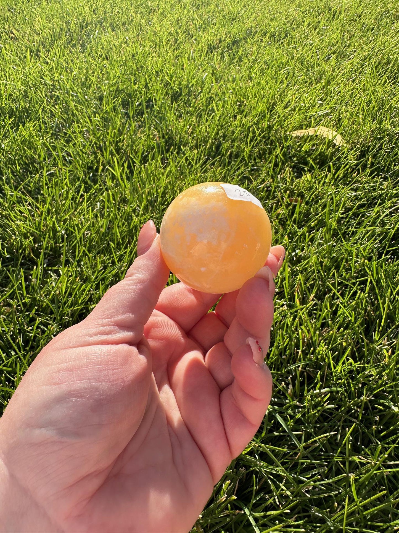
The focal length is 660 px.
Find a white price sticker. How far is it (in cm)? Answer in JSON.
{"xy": [239, 193], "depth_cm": 29.6}
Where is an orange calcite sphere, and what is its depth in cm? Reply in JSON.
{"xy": [215, 237], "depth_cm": 28.5}
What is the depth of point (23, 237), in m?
0.394
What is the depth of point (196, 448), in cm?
29.2
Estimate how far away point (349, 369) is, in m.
0.335
